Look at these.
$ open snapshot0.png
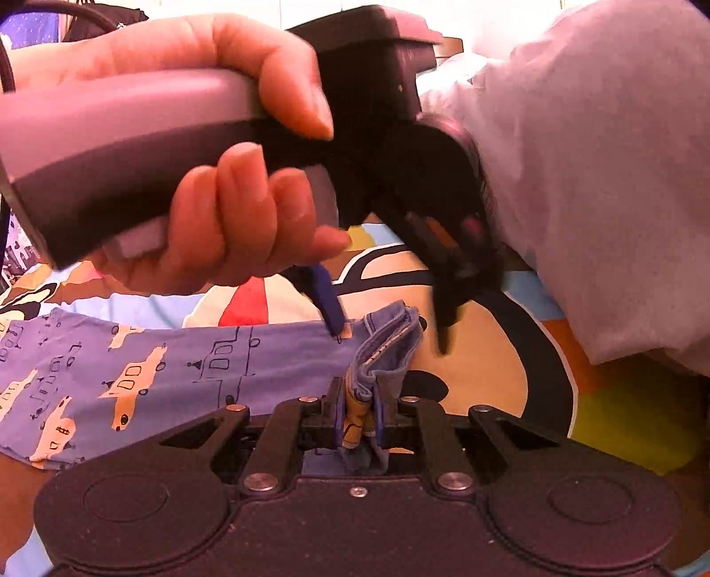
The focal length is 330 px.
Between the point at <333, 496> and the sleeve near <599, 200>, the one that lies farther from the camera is the sleeve near <599, 200>.
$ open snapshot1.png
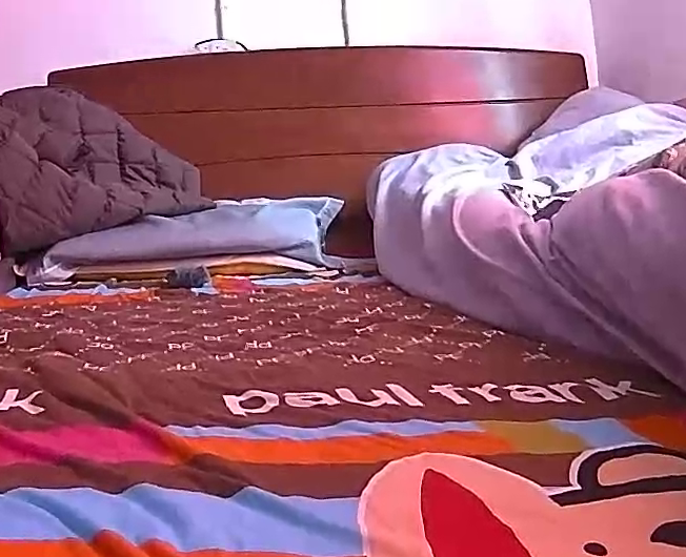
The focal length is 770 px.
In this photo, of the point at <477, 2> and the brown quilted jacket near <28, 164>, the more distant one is the point at <477, 2>.
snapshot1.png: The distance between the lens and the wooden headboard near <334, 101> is 2081 mm.
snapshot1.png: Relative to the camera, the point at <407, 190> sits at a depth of 1609 mm.
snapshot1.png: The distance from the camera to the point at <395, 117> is 2094 mm.
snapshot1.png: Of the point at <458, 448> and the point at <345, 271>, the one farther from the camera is the point at <345, 271>.
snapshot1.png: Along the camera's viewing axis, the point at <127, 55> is 2096 mm out.
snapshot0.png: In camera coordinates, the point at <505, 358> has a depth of 227 mm.
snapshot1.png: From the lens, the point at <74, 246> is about 1632 mm away.
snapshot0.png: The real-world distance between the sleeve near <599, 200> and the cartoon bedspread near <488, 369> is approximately 136 mm.
